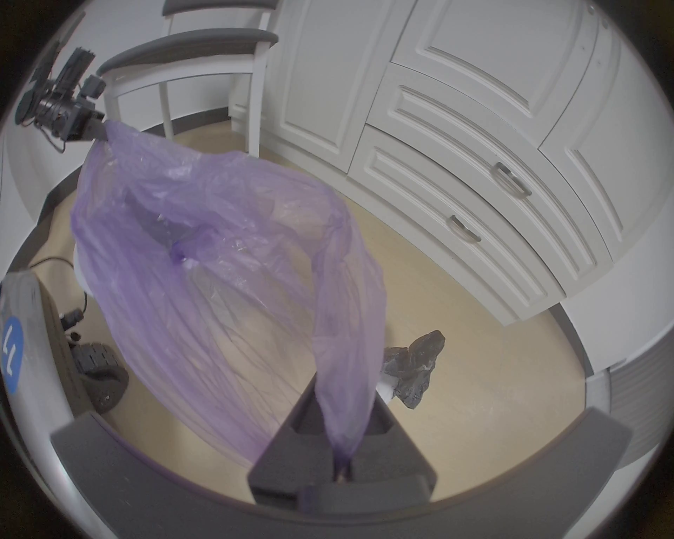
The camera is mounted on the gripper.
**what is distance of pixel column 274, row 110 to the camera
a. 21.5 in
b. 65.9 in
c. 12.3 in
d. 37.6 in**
a

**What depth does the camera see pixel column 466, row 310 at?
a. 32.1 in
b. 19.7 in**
b

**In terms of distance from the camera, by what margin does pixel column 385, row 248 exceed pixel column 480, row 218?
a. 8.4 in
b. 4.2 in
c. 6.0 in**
c

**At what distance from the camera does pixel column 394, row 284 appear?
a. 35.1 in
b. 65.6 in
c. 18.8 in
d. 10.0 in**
c

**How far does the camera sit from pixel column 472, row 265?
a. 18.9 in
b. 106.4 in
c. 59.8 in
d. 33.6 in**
a

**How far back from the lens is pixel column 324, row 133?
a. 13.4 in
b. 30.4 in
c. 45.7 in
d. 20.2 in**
d

